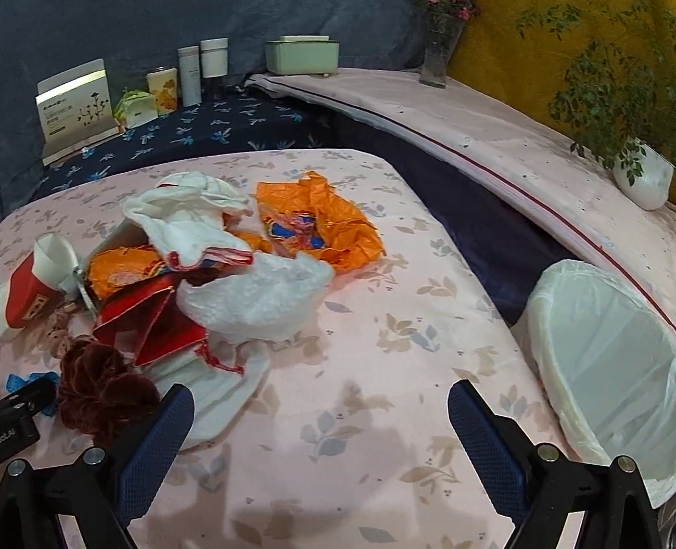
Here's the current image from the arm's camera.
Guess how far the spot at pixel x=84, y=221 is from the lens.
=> About 11.6 inches.
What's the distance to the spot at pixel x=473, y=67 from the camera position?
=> About 37.0 inches.
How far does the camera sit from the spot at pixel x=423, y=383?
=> About 7.6 inches.
